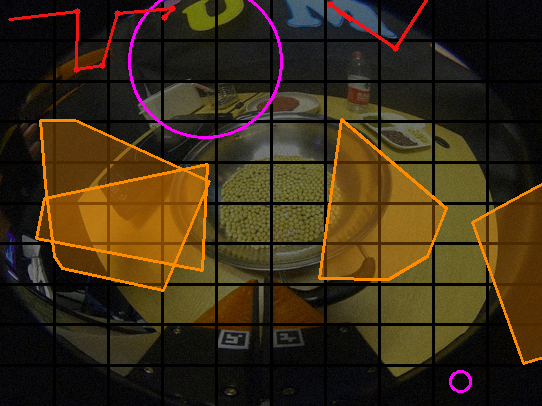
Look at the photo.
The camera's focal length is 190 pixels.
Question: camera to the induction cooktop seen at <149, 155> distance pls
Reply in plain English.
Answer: Estimated at 32.4 cm.

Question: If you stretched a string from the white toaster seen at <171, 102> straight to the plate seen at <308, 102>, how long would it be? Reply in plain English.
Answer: ~45.0 cm

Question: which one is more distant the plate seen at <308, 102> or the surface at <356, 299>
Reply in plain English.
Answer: the plate seen at <308, 102>

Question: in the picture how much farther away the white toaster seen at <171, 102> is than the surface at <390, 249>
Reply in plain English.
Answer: Looks like 27.2 cm.

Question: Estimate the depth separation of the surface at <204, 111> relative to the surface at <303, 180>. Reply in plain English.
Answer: That's about 29.3 cm.

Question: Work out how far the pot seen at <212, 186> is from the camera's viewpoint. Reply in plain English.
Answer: About 26.6 cm from the camera.

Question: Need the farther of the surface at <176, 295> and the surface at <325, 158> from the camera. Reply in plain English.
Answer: the surface at <325, 158>

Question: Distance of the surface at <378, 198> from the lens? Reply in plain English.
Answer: 17.1 cm, roughly.

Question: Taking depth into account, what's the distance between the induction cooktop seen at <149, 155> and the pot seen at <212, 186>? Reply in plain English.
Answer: The distance is about 20.9 cm.

